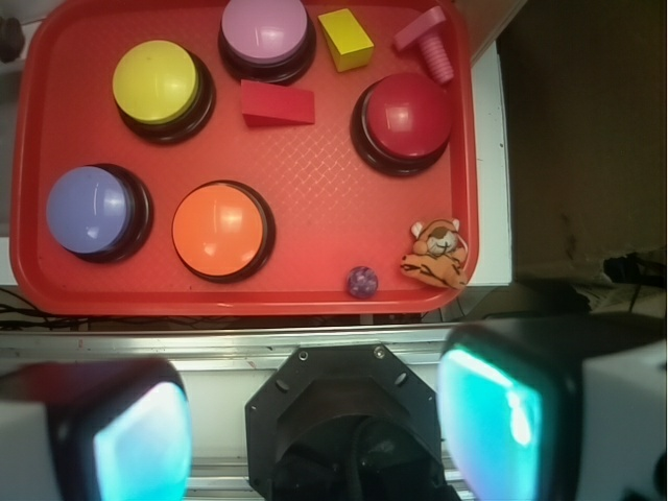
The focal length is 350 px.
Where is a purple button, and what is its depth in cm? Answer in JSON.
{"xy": [90, 210], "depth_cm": 26.9}
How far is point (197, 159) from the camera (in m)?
0.305
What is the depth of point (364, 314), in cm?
30.0
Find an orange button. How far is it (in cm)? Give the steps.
Position in the image: (218, 230)
Endpoints: (200, 186), (245, 277)
Size in pixels = sqrt((245 - 200)^2 + (277 - 186)^2) = 102 px
Physical size: about 8.1 cm
Depth = focal length * physical size / size in pixels = 350 * 8.1 / 102 = 27.8 cm
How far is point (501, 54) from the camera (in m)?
0.317
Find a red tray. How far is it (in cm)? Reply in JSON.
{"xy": [314, 166], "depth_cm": 30.8}
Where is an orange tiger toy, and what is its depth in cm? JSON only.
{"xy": [435, 254], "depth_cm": 28.4}
